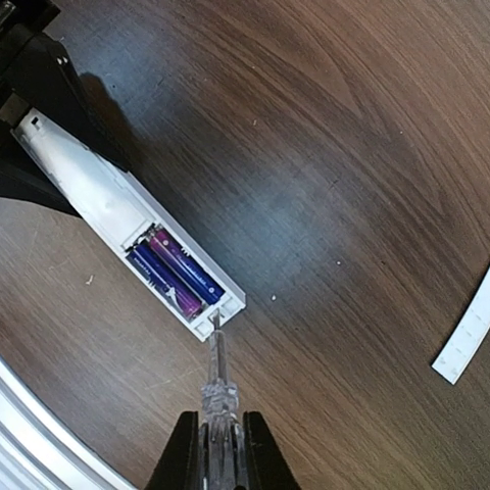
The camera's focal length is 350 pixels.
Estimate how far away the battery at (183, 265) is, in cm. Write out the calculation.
Real span ≈ 4.5 cm
Endpoints: (152, 233), (218, 301)
Span in the image = √((218 - 152)² + (301 - 233)²) = 95 px
Distance from the camera = focal length × real span / span in the image = 350 × 4.5 / 95 = 16.6 cm
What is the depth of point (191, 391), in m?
0.189
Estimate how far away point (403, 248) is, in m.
0.191
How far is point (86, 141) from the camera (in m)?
0.142
